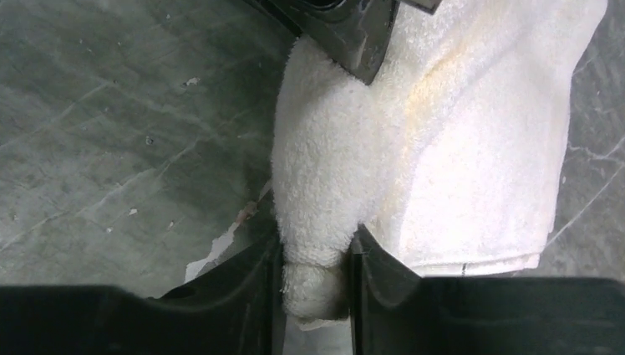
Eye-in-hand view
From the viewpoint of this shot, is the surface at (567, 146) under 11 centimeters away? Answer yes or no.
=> no
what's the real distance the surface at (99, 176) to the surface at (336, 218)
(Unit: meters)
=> As the crow flies, the surface at (99, 176) to the surface at (336, 218) is 0.080 meters.
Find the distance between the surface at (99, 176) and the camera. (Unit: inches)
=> The distance from the camera to the surface at (99, 176) is 4.9 inches.
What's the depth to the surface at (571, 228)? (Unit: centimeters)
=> From the viewpoint of this photo, the surface at (571, 228) is 25.3 centimeters away.
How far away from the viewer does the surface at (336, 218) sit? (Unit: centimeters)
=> The z-distance from the camera to the surface at (336, 218) is 12.0 centimeters.
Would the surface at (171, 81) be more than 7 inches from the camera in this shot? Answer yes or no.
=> no
